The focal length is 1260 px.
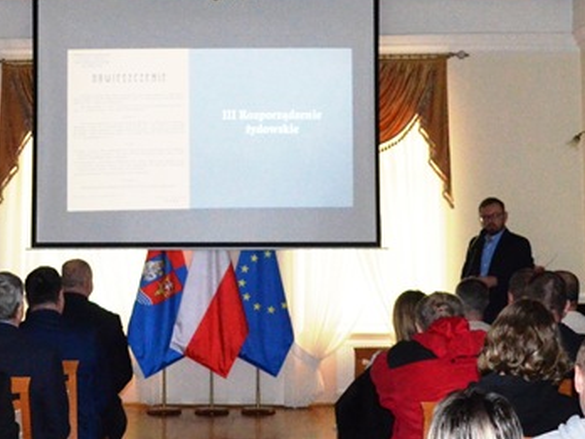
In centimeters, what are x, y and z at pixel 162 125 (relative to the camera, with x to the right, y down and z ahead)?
(-99, -72, 955)

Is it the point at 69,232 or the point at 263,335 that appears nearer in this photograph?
the point at 69,232

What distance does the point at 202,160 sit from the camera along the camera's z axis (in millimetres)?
9621

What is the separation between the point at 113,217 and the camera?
9.61 metres

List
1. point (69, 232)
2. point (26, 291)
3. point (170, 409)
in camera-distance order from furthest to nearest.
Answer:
point (170, 409), point (69, 232), point (26, 291)

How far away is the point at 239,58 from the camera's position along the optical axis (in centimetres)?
967

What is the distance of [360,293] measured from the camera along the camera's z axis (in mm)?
11773

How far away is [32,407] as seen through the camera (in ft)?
16.2

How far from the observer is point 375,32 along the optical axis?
9.83 meters

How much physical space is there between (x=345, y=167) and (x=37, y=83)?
2.44 m

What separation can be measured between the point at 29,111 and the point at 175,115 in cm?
225

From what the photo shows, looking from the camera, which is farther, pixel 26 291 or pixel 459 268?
pixel 459 268

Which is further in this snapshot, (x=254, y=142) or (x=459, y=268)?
(x=459, y=268)

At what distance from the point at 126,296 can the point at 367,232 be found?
2.87 metres

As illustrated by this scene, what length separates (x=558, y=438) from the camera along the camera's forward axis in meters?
3.11

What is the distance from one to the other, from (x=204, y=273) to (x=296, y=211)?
6.77ft

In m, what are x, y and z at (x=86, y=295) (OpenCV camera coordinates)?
(-1.08, 0.40, 6.51)

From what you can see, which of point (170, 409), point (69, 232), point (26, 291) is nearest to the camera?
point (26, 291)

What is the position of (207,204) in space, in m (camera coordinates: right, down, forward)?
(-0.65, -0.12, 9.63)

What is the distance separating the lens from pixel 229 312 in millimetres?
11327

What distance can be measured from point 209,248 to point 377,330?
2278 millimetres

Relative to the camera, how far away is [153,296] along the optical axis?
37.1 feet

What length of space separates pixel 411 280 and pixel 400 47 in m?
2.11
